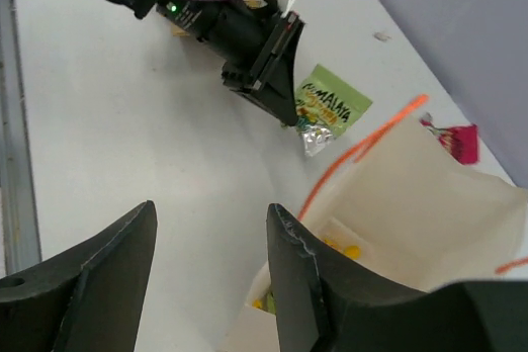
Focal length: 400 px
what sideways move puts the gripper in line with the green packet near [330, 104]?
Probably 130 mm to the right.

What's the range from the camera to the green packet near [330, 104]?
489 mm.

